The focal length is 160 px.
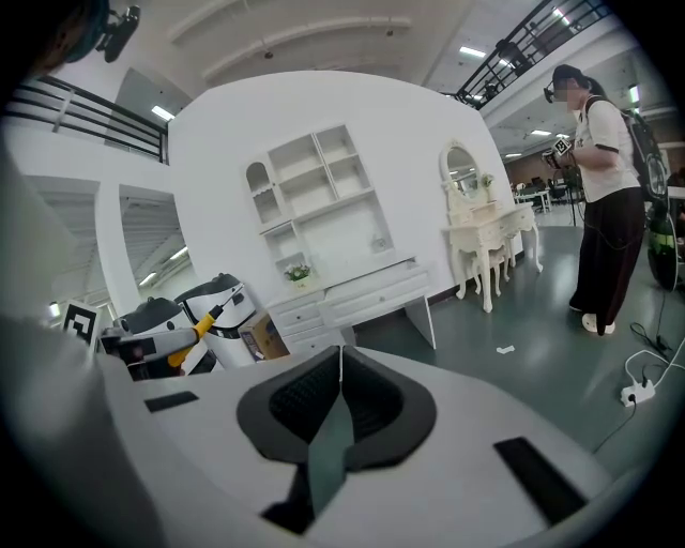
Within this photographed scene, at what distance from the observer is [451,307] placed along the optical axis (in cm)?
144.1

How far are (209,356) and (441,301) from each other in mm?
2117

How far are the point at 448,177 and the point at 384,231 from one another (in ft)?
2.979

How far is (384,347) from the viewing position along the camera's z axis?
4.285ft

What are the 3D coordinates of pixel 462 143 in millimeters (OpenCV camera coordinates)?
(1278, -1352, 1239)

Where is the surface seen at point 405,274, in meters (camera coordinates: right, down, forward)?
(0.282, 0.023, 0.720)

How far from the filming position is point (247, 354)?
1.049 m

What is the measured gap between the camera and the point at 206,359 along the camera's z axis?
737mm

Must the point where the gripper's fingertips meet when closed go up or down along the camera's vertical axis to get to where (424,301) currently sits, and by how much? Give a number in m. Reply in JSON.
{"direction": "down", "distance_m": 0.159}

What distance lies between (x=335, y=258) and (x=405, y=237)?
69.3 cm

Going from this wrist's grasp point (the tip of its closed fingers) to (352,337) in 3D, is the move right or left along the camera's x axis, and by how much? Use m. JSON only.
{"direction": "right", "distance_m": 0.090}

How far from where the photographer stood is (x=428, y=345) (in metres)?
1.124

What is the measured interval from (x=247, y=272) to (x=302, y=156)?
125.1 cm

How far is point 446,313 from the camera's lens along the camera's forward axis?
1.393m

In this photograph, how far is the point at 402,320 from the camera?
158.6 cm

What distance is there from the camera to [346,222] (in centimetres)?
145.1

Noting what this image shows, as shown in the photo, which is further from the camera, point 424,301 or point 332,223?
point 332,223

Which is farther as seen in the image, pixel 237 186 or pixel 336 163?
pixel 237 186

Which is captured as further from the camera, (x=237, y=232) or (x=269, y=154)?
(x=237, y=232)

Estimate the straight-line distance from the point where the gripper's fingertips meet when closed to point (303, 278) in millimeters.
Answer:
924

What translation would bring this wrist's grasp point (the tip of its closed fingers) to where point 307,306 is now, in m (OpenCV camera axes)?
(-0.214, 0.173, 0.854)

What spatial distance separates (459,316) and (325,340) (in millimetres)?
1200

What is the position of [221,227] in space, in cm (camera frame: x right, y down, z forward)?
(-127.8, -43.9, 142.2)

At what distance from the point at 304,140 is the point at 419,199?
3.821 feet

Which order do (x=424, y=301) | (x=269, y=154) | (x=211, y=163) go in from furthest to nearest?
(x=211, y=163) → (x=269, y=154) → (x=424, y=301)

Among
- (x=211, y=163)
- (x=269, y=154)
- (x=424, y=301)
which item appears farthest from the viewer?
(x=211, y=163)

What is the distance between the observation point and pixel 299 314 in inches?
38.10
